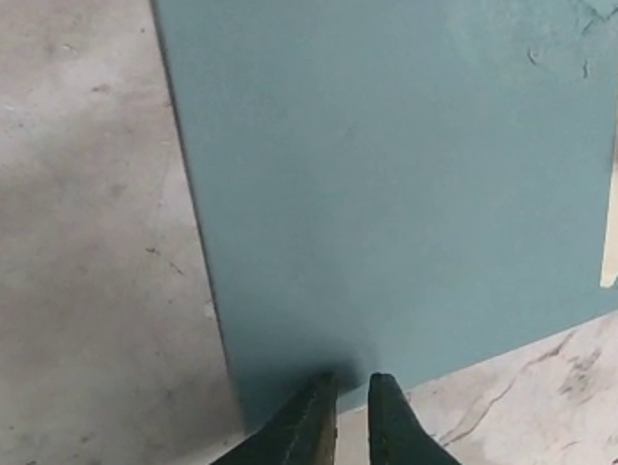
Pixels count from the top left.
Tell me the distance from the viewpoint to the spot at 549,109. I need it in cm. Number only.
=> 14
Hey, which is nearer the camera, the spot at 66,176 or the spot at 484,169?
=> spot at 66,176
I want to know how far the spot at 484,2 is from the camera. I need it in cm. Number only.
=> 13
